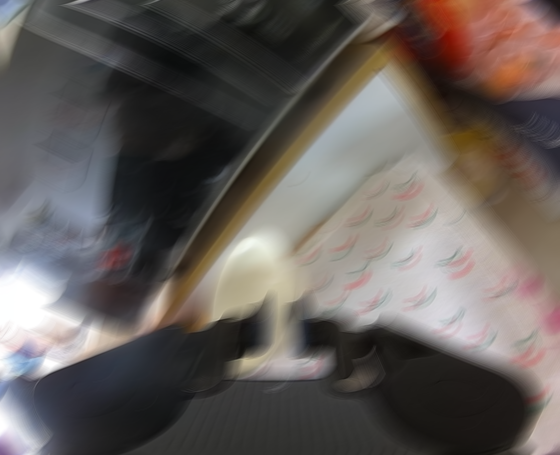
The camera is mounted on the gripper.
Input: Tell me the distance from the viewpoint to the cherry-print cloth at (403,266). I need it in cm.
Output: 18.5cm.
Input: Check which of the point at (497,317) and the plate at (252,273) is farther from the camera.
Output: The plate at (252,273).
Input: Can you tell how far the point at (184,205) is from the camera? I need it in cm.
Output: 20.6cm.
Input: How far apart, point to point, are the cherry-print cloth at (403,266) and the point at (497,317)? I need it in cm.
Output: 8.6cm.
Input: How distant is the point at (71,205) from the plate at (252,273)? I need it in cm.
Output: 17.8cm.
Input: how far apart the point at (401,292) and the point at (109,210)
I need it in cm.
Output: 25.0cm.
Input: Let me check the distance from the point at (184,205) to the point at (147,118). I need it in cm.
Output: 7.9cm.
